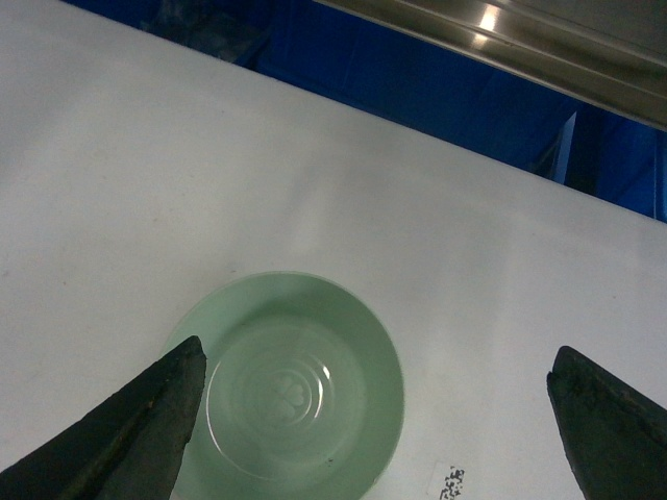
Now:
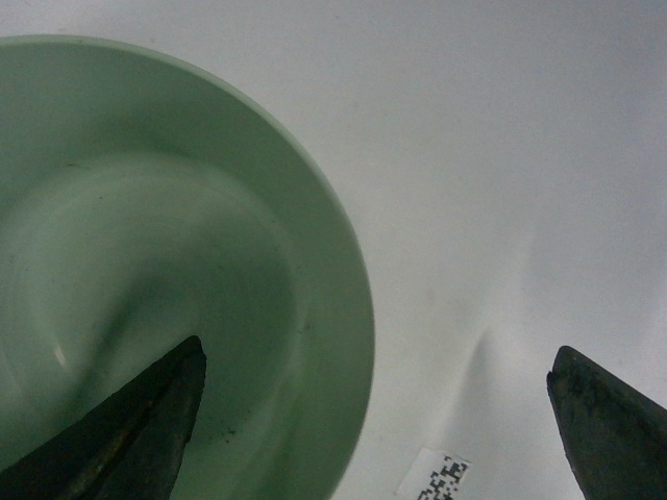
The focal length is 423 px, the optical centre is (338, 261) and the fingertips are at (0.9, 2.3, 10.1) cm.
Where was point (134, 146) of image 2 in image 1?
[277, 311]
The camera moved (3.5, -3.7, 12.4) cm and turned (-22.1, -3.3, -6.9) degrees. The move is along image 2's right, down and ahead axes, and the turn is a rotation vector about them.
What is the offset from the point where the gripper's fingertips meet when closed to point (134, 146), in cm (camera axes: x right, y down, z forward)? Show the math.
In image 1: (277, 311)
Lens distortion: small
Without the rotation = (277, 311) rotated by (22.1, 3.3, 6.9) degrees = (305, 139)
Shift in x = 305 - 134 = 171 px
Pixels from centre = 305 - 338 = -33 px
Depth = (focal length * move right - pixels from centre * move ahead) / shift = (423 * 3.5 - (-33) * 12.4) / 171 = (1480.5 - (-409.2)) / 171 = 1889.7 / 171 = 11.1 cm
Right of the camera = (x - centre x) * depth / focal length = (134 - 338) * 11.1 / 423 = -5.4 cm
Down from the camera = (y - centre y) * depth / focal length = (146 - 261) * 11.1 / 423 = -3.0 cm
Offset = (right, down, depth) - fingertips = (-5.4, -3.0, 11.1) - (0.9, 2.3, 10.1) = (-6.3, -5.3, 1.0) cm
If I closed now, would that point be between the fingertips? no
